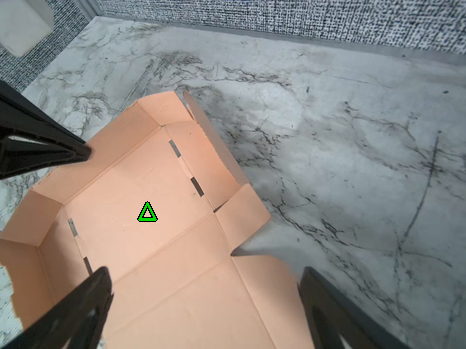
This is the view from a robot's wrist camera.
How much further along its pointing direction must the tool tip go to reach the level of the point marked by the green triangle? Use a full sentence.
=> Along the gripper's pointing direction, the point marked by the green triangle lies ahead of the fingertips by 11 cm.
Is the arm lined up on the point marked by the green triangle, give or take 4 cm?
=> No
